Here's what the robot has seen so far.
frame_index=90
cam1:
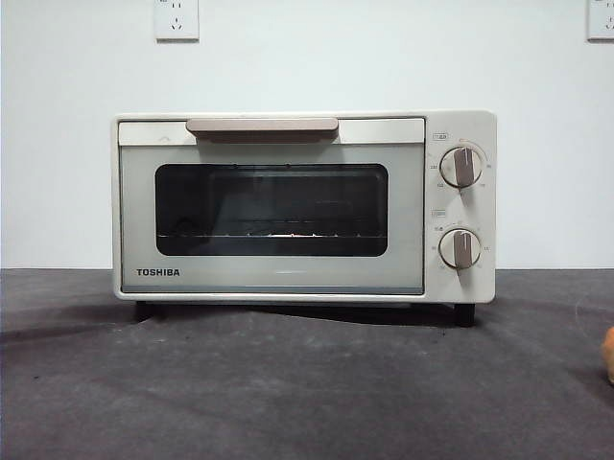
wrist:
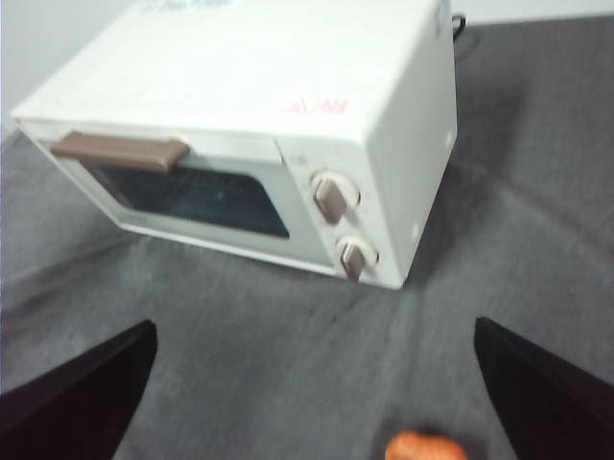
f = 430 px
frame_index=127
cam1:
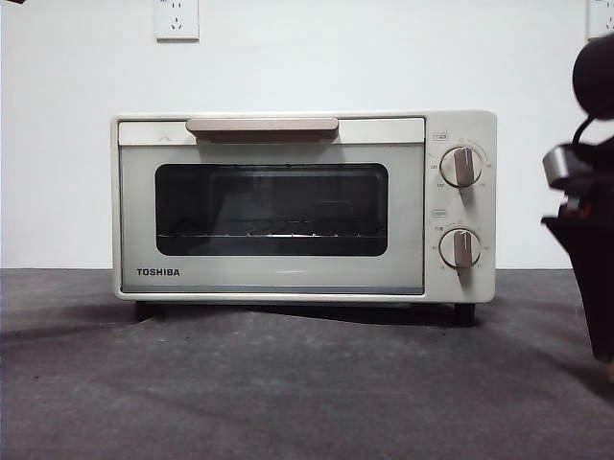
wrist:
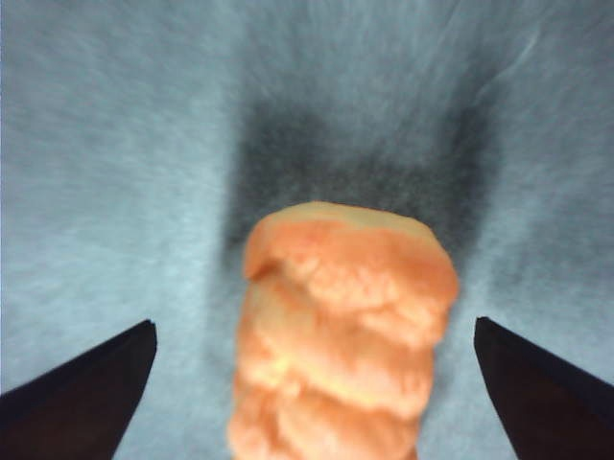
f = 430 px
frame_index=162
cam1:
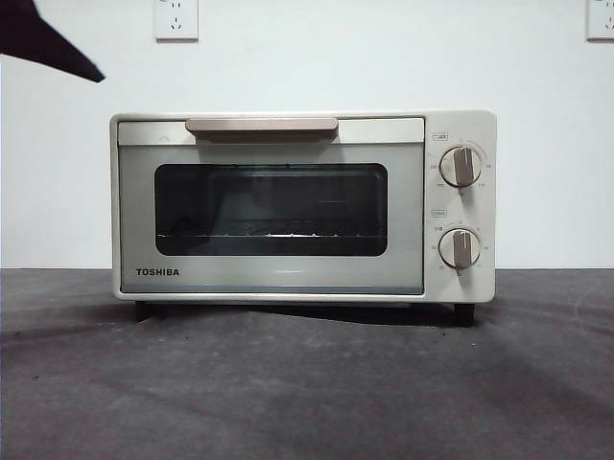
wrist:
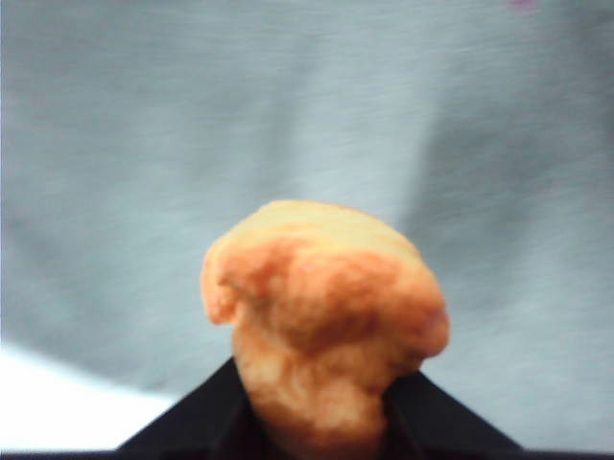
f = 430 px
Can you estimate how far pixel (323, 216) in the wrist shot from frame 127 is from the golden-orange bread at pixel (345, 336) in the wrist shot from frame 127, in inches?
1.2 in

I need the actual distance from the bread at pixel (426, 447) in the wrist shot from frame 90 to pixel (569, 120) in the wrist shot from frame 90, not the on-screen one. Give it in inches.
14.9 in

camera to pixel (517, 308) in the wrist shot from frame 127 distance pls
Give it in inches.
5.4 in

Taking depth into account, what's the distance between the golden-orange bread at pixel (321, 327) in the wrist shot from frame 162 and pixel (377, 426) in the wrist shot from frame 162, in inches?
0.9 in

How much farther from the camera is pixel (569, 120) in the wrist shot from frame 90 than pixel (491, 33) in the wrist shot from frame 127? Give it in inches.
14.0 in

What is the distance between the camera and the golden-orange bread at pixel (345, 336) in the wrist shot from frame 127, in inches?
4.2 in

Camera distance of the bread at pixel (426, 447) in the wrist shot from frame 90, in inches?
11.5 in

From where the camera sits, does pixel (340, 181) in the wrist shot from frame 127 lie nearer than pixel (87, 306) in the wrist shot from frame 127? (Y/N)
Y

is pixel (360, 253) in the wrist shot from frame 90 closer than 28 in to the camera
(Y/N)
Y

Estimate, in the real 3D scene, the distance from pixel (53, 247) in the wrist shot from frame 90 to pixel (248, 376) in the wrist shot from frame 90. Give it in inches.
14.4 in

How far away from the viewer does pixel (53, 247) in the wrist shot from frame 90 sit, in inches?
23.0 in

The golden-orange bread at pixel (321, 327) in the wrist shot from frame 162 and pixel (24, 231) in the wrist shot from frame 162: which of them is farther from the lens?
pixel (24, 231) in the wrist shot from frame 162

